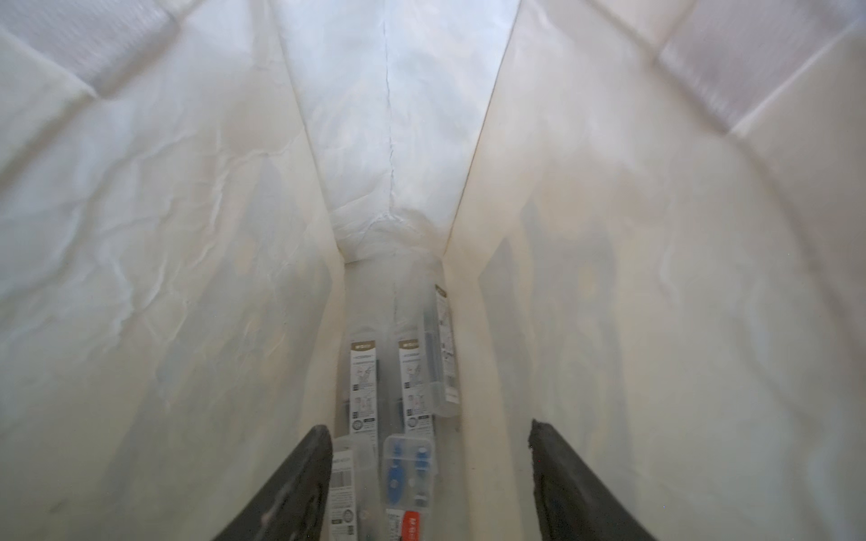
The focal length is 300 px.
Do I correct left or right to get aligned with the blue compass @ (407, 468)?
I'm going with left.
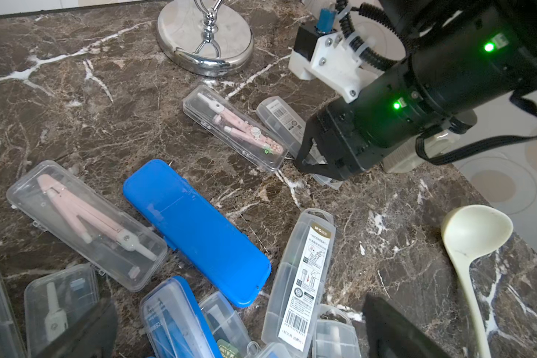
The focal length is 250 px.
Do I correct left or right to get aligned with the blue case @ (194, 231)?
I'm going with left.
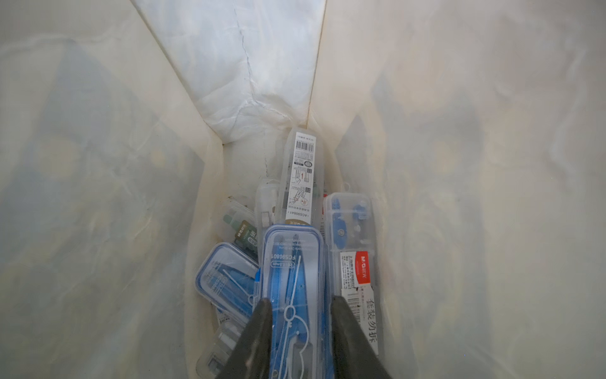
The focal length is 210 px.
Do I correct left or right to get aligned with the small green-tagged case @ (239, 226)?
I'm going with left.
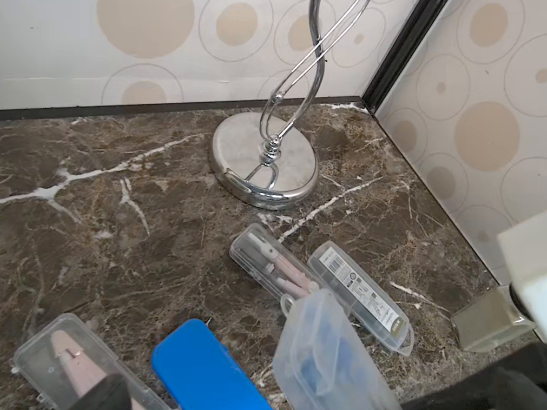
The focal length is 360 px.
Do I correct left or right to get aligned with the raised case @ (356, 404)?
I'm going with right.
